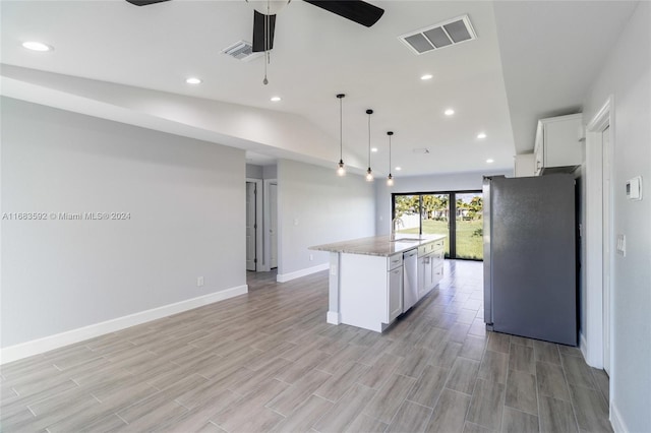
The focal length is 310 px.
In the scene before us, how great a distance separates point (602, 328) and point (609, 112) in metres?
1.85

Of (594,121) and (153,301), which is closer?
(594,121)

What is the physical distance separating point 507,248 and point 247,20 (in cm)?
338

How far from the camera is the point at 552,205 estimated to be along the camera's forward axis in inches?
126

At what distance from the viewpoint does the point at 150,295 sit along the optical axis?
3906mm

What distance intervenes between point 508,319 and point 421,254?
54.2 inches

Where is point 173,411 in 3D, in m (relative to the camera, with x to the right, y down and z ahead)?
(-1.06, 1.35, 2.12)

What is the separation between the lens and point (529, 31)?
1797 millimetres

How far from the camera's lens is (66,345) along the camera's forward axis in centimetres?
318

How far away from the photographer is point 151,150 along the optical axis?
3875mm

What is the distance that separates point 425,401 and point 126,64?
3.65 meters

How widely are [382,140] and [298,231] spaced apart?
2.55 m

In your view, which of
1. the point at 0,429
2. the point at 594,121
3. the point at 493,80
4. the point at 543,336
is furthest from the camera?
the point at 493,80

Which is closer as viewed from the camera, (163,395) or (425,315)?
(163,395)

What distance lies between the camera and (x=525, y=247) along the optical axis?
3.34m

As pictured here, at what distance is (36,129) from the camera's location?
2996mm

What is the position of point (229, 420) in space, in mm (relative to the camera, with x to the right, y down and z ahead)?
(-637, 1350, 2023)

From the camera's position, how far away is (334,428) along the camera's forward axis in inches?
76.7

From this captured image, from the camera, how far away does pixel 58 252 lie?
3150 mm

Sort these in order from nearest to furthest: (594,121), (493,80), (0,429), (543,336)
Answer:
(0,429), (594,121), (543,336), (493,80)

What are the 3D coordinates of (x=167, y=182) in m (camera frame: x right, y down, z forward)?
(-2.10, -0.45, 4.07)

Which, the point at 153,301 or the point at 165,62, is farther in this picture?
the point at 153,301

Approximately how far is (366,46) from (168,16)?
5.31ft
